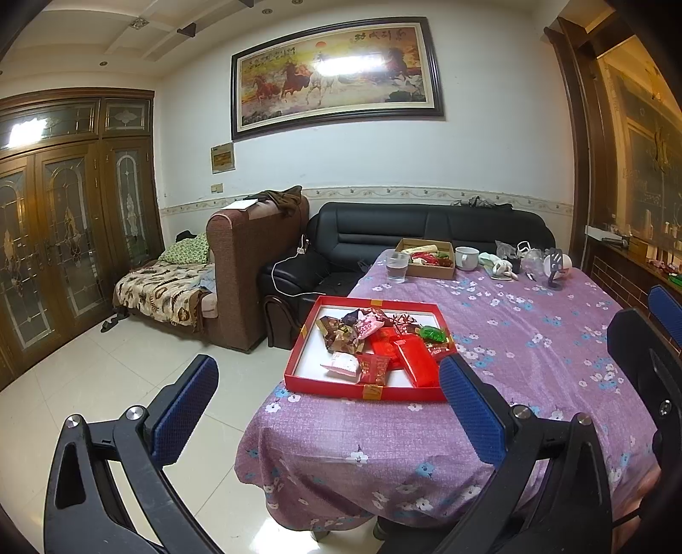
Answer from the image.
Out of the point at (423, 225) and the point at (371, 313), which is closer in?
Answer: The point at (371, 313)
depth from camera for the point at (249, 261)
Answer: 1.50m
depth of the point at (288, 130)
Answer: 2.00m
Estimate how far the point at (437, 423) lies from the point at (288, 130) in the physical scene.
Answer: 2.32m
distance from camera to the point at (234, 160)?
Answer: 2.27m
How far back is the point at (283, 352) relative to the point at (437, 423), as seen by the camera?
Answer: 1.36m
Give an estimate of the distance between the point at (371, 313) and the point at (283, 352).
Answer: 1.27m
